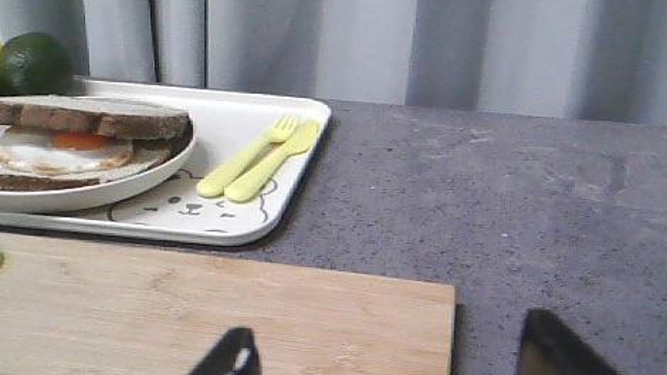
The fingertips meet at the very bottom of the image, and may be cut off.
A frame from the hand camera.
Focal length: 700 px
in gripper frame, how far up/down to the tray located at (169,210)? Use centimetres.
Down: 13.0 centimetres.

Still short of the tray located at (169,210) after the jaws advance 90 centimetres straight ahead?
No.

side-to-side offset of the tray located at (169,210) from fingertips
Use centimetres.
Left: 16.0 centimetres.

